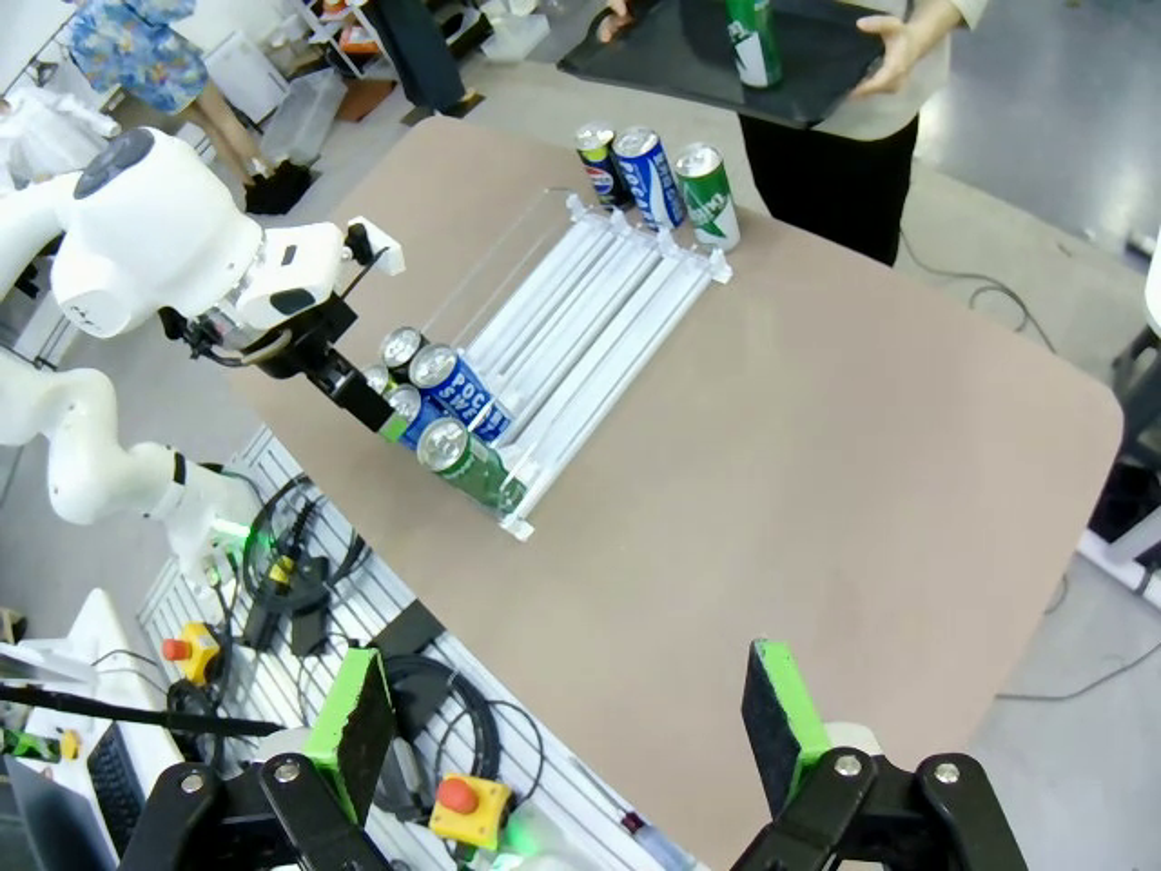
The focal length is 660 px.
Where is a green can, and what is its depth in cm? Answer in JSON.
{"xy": [448, 452], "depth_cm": 58.2}
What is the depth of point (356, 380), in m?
0.502
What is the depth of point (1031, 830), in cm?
102.1
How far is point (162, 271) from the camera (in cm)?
37.3
